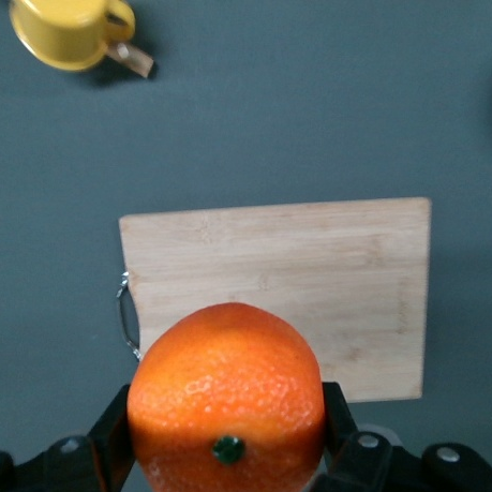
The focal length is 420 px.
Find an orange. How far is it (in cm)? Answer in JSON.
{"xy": [225, 404], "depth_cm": 11.8}
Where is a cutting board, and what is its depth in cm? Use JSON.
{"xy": [334, 267], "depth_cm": 45.4}
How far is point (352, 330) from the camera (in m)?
0.474
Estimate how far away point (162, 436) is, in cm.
12.1
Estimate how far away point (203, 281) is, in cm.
46.0
